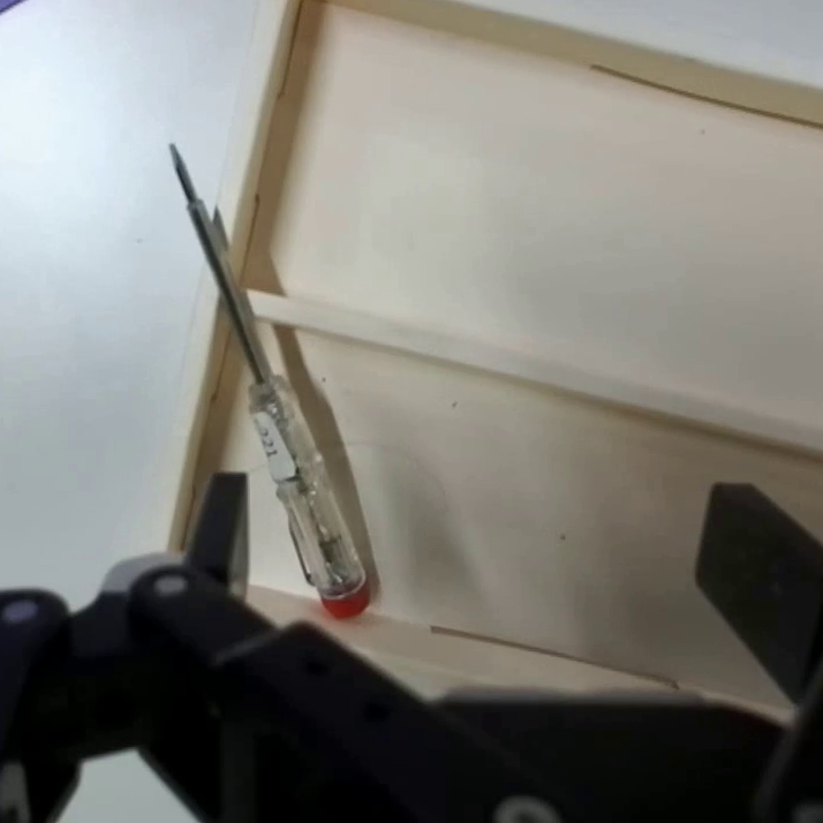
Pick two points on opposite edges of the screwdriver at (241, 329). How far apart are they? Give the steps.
True size ~ 14.4 cm
Edge pixels: (171, 144), (351, 616)
Size in pixels = sqrt((351 - 171)**2 + (616 - 144)**2) = 505 px
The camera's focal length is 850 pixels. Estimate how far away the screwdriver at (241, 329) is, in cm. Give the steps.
Depth = focal length * true size / size in pixels = 850 * 14.4 / 505 = 24.2 cm
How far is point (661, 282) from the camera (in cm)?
24.2
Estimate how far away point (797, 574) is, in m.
0.129
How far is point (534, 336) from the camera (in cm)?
24.6
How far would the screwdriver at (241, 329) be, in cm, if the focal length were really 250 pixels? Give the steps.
Depth = focal length * true size / size in pixels = 250 * 14.4 / 505 = 7.1 cm
